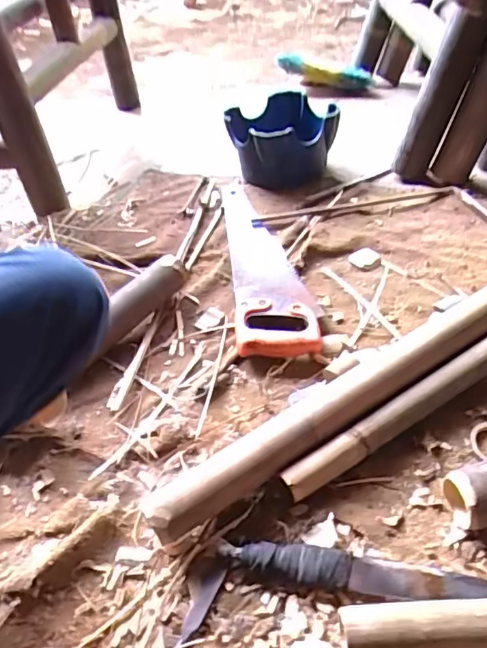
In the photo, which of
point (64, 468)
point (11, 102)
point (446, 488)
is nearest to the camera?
point (446, 488)

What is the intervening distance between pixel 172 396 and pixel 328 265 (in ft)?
1.101

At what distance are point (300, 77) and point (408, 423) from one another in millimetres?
1094

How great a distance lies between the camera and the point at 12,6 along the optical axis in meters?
1.084

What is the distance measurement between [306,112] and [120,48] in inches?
20.05

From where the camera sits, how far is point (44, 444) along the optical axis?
0.662 metres

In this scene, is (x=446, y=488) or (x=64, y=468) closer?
(x=446, y=488)

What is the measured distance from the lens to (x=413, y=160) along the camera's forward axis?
1023mm

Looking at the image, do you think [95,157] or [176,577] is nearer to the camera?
[176,577]

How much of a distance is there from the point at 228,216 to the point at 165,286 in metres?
0.261

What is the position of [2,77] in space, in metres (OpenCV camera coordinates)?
(-0.391, -0.400, 0.864)

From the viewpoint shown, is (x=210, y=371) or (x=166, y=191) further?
(x=166, y=191)

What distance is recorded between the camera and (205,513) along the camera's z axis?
54.4 cm

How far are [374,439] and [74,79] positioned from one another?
2065 mm

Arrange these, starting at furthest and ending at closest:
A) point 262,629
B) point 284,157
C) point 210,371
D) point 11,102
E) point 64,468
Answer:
point 284,157 > point 11,102 > point 210,371 > point 64,468 > point 262,629

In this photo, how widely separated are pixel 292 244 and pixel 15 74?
533 millimetres

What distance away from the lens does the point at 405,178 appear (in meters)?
1.031

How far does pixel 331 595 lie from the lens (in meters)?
0.505

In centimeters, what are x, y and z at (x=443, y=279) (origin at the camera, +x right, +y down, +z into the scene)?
(30.4, -6.9, 81.0)

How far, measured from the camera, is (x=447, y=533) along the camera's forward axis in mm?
538

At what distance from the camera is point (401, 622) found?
1.472 feet

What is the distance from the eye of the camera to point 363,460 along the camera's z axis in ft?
1.945

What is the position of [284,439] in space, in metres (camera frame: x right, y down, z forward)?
(0.044, 0.124, 0.578)
